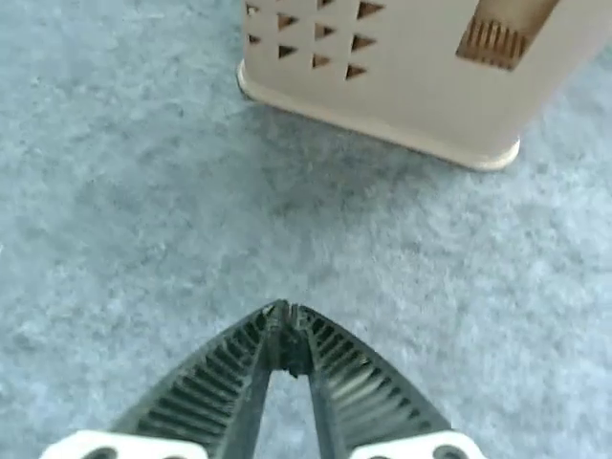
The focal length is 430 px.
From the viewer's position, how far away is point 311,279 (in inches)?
6.83

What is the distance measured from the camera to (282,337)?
0.119 m

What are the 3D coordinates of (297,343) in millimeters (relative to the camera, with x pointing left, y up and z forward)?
(5, -31, 118)

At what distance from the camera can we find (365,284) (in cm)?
17.4

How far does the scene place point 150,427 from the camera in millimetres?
79

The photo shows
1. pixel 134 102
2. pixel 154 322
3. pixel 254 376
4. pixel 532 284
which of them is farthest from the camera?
pixel 134 102

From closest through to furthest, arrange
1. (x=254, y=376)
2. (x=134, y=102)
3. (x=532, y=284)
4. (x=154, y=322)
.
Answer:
1. (x=254, y=376)
2. (x=154, y=322)
3. (x=532, y=284)
4. (x=134, y=102)

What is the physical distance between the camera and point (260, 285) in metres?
0.171

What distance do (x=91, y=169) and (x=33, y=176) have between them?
23 mm

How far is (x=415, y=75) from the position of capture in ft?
0.588

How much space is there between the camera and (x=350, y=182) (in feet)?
0.644

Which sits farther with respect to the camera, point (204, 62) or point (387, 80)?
point (204, 62)

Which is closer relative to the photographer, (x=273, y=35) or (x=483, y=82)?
(x=483, y=82)

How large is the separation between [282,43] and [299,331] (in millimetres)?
132

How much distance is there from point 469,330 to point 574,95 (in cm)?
15.2

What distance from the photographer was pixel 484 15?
14.8 cm

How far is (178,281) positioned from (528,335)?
0.457 feet

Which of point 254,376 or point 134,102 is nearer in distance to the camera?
point 254,376

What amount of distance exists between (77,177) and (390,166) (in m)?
0.138

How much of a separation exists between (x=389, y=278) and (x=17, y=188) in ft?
0.522

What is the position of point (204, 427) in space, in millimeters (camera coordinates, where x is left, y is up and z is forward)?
(21, -37, 81)

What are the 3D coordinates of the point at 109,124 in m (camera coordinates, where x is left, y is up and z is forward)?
(0.095, 0.048, 0.198)

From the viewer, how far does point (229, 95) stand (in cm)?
21.4
